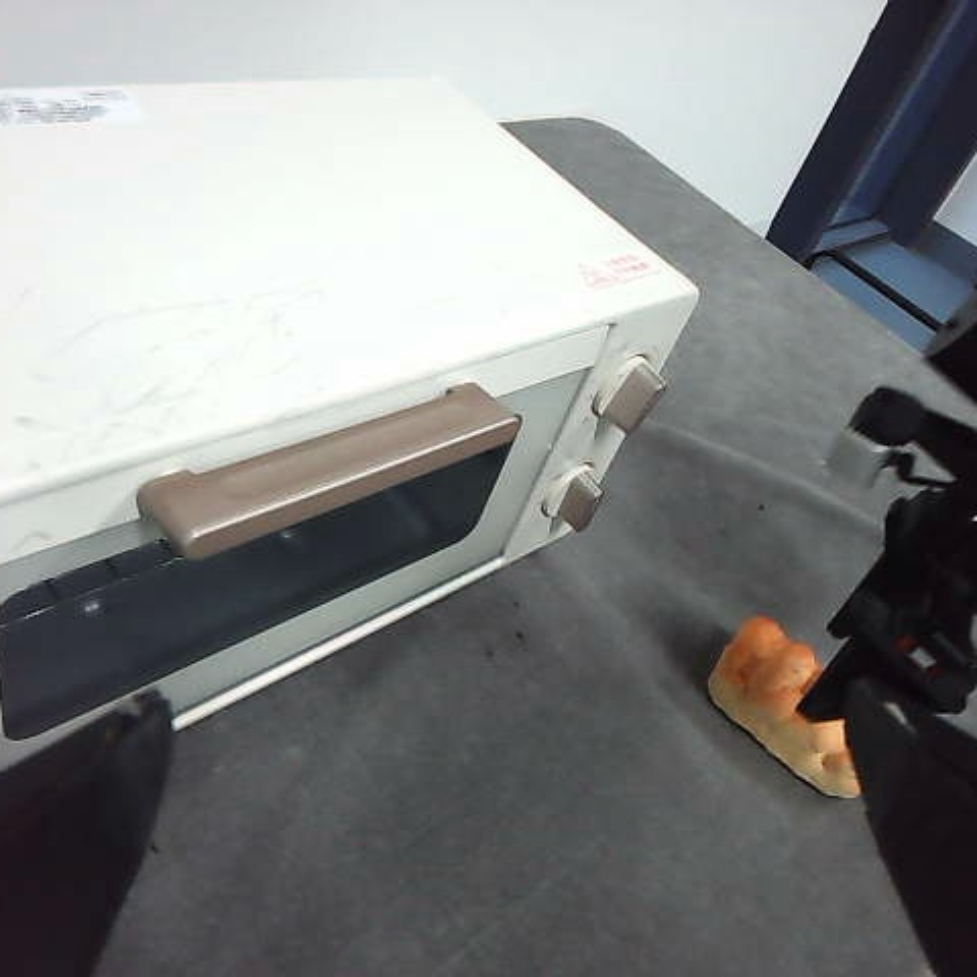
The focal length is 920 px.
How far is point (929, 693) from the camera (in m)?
0.416
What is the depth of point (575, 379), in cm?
41.9
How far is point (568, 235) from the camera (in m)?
0.436
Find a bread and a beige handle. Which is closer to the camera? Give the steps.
Bread: pixel (766, 670), depth: about 51.3 cm
Beige handle: pixel (214, 509), depth: about 27.3 cm
Comparison: 27.3 < 51.3
Closer: beige handle
